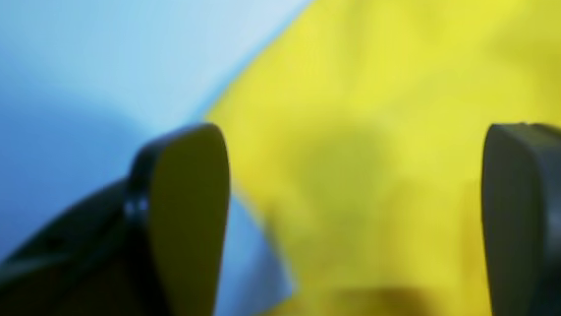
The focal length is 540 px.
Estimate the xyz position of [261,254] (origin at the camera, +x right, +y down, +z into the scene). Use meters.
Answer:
(-0.006, 0.035, 0.193)

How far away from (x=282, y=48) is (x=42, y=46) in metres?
0.102

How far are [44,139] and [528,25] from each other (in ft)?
0.605

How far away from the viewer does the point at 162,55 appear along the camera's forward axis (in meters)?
0.206

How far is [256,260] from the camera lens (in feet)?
0.638

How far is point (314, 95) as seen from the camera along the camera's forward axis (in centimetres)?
18.0

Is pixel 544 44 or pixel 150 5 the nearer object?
pixel 544 44

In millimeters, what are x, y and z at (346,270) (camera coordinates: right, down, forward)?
(23, 38, 177)

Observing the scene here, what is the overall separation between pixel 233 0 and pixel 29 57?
0.091 meters

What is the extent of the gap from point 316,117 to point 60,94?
107mm

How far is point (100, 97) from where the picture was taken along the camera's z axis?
217mm

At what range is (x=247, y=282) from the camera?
196 mm

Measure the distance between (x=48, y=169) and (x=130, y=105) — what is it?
4.5 centimetres

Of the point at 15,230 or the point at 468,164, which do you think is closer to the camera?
the point at 468,164

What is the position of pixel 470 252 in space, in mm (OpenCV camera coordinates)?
(60, 30, 160)

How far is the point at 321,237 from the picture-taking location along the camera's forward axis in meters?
0.182

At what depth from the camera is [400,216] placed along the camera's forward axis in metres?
0.169

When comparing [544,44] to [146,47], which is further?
[146,47]

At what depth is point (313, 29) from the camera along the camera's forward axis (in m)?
0.179

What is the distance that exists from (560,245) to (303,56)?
0.122 meters

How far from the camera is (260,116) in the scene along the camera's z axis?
18.9cm
